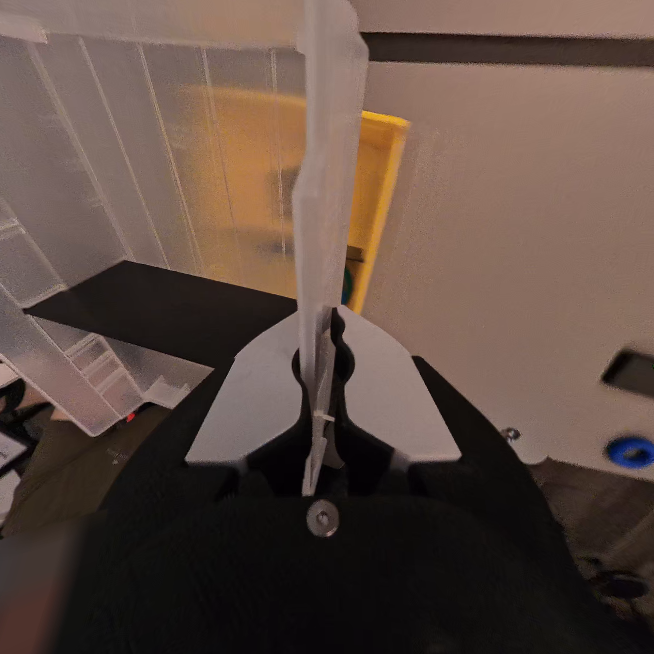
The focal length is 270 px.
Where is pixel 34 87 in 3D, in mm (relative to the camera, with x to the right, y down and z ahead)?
(-154, -126, 144)

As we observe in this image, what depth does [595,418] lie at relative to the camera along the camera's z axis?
19.22 inches

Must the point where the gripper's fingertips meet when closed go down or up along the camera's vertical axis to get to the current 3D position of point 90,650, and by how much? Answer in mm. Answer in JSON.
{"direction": "down", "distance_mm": 50}

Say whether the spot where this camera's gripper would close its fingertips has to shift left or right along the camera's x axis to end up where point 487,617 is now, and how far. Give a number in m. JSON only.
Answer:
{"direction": "right", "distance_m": 0.025}

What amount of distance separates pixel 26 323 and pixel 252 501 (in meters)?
0.219

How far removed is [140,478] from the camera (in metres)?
0.060

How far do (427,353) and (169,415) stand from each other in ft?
1.475

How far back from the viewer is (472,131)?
1.079ft

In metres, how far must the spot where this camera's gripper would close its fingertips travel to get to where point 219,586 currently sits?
0.114

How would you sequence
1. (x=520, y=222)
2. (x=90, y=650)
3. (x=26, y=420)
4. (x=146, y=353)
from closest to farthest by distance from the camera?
(x=90, y=650), (x=146, y=353), (x=520, y=222), (x=26, y=420)

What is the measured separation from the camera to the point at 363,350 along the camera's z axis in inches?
3.93

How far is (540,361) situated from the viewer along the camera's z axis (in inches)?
17.12

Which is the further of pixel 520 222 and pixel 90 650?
pixel 520 222

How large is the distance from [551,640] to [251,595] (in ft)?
0.139

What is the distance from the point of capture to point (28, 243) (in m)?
0.163

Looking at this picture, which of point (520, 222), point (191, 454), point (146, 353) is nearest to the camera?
point (191, 454)

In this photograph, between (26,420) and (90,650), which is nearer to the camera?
(90,650)

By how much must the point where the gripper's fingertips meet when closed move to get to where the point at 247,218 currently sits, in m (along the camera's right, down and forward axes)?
(-0.050, -0.064, 0.033)

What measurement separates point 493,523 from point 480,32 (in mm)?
443

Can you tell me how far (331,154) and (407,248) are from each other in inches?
13.53

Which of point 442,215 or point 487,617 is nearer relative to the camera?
point 487,617

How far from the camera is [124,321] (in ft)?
0.550

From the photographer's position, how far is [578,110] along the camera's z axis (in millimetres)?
302

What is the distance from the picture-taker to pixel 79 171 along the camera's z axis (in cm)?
17.3

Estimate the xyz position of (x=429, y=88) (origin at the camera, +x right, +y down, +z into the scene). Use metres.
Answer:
(0.119, -0.277, 0.319)

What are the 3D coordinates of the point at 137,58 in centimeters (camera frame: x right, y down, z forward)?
(-9.6, -13.6, 13.9)

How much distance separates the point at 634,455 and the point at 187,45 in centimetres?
82.3
